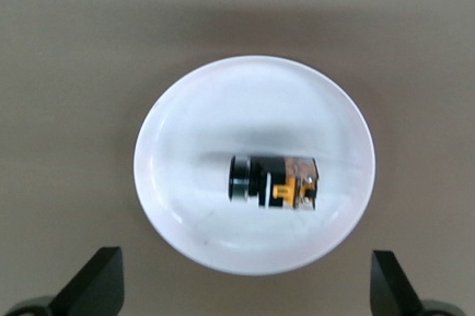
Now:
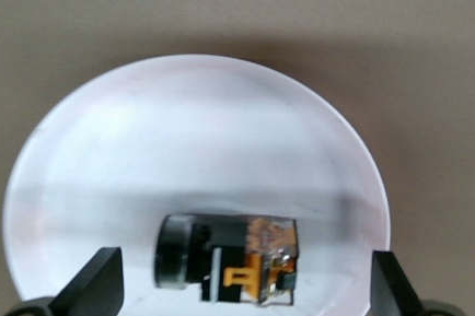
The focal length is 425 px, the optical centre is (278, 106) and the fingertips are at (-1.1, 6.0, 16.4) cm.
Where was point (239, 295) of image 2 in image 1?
[281, 203]
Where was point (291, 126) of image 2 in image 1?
[312, 98]
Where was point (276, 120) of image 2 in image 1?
[301, 94]
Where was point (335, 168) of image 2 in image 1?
[339, 125]
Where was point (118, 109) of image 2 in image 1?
[200, 89]
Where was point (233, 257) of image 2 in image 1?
[278, 178]
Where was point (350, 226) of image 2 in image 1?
[349, 163]
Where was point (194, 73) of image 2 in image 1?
[250, 66]
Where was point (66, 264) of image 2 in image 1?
[167, 188]
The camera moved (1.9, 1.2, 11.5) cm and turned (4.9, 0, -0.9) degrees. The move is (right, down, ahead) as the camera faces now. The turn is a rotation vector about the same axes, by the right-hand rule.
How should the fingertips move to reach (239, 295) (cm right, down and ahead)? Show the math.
In image 1: (281, 203)
Lens distortion: small
Without the rotation = (281, 203) rotated by (-4.9, 0, 0.9) degrees = (279, 242)
Parallax in y = 242 - 295 = -53 px
Pixels from centre = 242 - 106 = 136 px
Depth = (focal length * move down - pixels from centre * move ahead) / parallax = (425 * 1.2 - 136 * 11.5) / (-53) = (510 - 1564) / (-53) = -1054 / (-53) = 19.9 cm
Right of the camera = (x - centre x) * depth / focal length = (239 - 278) * 19.9 / 425 = -1.8 cm
Down from the camera = (y - centre y) * depth / focal length = (295 - 106) * 19.9 / 425 = 8.8 cm
From the fingertips = (right, down, depth) - fingertips = (-1.8, 8.8, 19.9) - (-1.1, 6.0, 16.4) = (-0.7, 2.8, 3.5) cm
Would the fingertips close on that exact spot? no
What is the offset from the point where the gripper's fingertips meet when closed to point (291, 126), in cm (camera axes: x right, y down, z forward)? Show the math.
In image 1: (312, 98)
Lens distortion: small
Without the rotation = (312, 98) rotated by (-4.9, 0, 0.9) degrees = (312, 135)
Parallax in x = 312 - 291 = 21 px
Pixels from centre = 312 - 278 = 34 px
Depth = (focal length * move right - pixels from centre * move ahead) / parallax = (425 * 1.9 - 34 * 11.5) / 21 = (807.5 - 391) / 21 = 416.5 / 21 = 19.8 cm
Right of the camera = (x - centre x) * depth / focal length = (291 - 278) * 19.8 / 425 = 0.6 cm
Down from the camera = (y - centre y) * depth / focal length = (126 - 106) * 19.8 / 425 = 0.9 cm
From the fingertips = (right, down, depth) - fingertips = (0.6, 0.9, 19.8) - (-1.1, 6.0, 16.4) = (1.7, -5.1, 3.4) cm
Would the fingertips close on that exact spot? no
